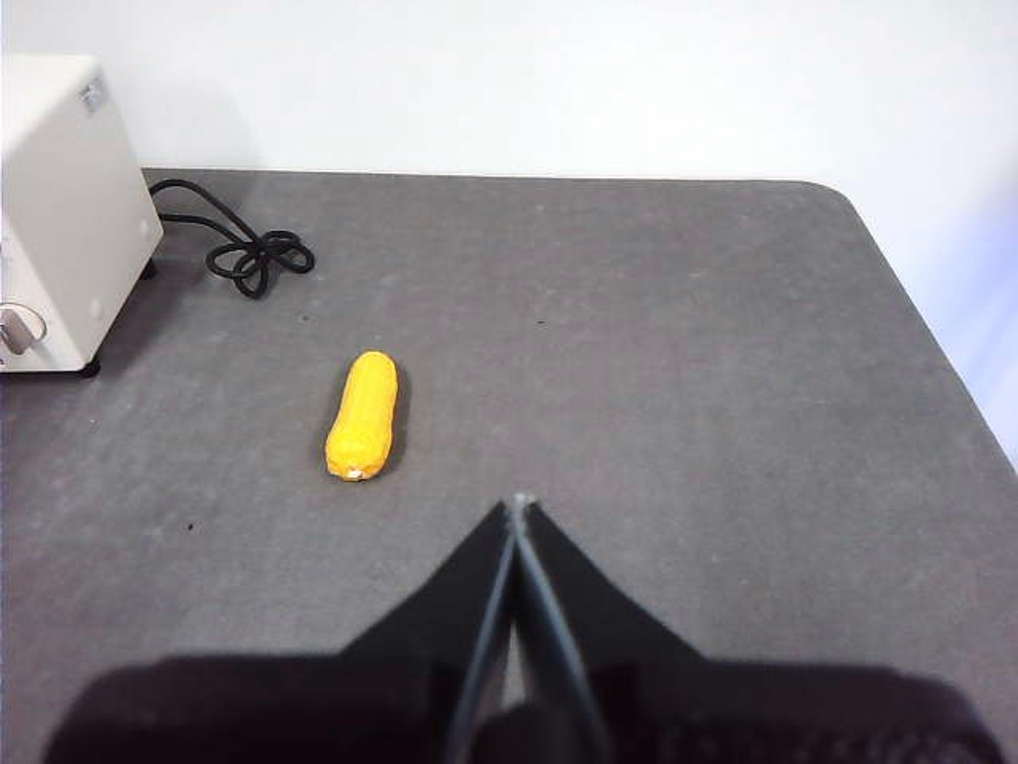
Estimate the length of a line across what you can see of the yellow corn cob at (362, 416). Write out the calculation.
Physical size: about 4.4 cm
Opposite edges: (338, 408), (394, 427)
Apparent size = sqrt((394 - 338)^2 + (427 - 408)^2) = 59 px
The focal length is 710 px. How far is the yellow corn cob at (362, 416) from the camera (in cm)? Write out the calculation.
Distance from the camera = focal length * physical size / apparent size = 710 * 4.4 / 59 = 52.9 cm
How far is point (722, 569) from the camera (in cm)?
49.3
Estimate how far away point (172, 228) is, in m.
0.770
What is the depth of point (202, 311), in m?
0.672
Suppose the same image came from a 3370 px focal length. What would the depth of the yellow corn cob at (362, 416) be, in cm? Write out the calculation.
Distance from the camera = focal length * physical size / apparent size = 3370 * 4.4 / 59 = 251.3 cm
